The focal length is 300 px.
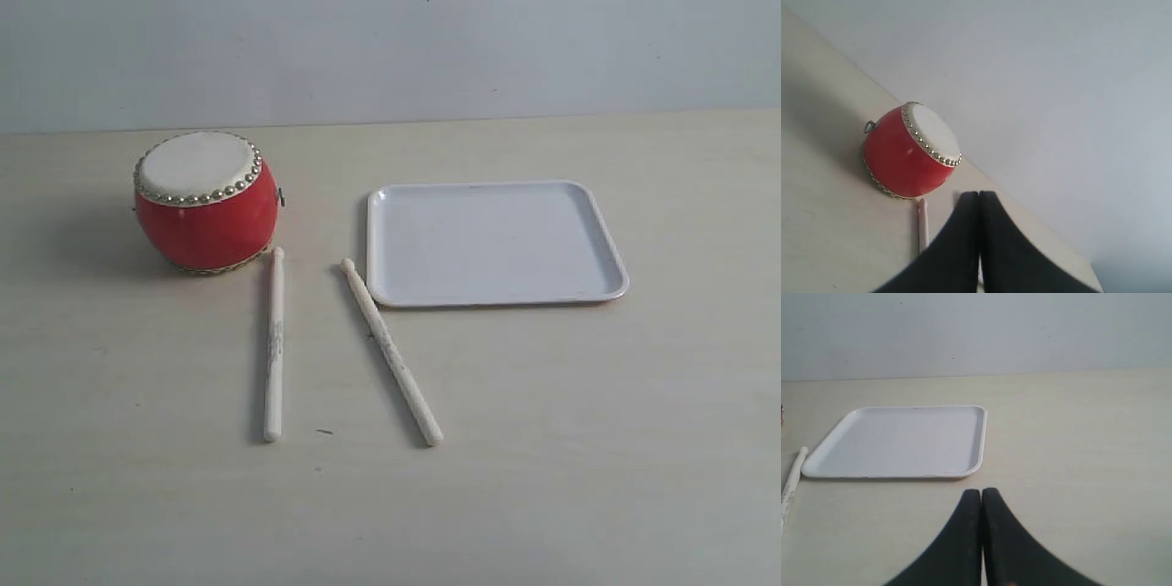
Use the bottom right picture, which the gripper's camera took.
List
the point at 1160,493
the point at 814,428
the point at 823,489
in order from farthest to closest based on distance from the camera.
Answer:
the point at 814,428, the point at 823,489, the point at 1160,493

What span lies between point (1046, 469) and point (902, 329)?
0.431m

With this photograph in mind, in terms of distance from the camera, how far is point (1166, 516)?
1.091 ft

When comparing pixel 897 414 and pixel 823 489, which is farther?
pixel 897 414

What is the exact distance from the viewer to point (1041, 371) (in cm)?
67.1

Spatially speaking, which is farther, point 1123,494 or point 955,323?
point 955,323

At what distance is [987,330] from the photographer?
2.044 ft

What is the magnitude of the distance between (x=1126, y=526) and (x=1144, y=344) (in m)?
0.439

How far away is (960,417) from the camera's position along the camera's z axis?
1.744 ft

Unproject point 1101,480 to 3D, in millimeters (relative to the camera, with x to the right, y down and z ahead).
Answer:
(160, 67, 384)

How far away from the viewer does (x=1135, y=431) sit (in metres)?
0.467

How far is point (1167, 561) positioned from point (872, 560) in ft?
0.950

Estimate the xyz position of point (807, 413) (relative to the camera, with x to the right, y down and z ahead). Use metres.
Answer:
(-0.325, -0.028, 0.586)

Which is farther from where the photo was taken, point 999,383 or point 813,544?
point 999,383

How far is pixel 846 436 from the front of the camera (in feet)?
1.648

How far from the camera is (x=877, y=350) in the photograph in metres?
0.672

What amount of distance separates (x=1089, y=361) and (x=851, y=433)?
0.497 metres

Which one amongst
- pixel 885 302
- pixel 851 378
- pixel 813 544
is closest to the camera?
pixel 813 544

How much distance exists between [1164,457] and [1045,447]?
0.514 ft

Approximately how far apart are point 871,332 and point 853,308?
0.180ft

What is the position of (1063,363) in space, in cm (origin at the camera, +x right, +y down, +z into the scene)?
(18.9, -14.0, 65.5)

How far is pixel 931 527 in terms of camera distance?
0.340m

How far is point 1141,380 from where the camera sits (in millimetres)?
611
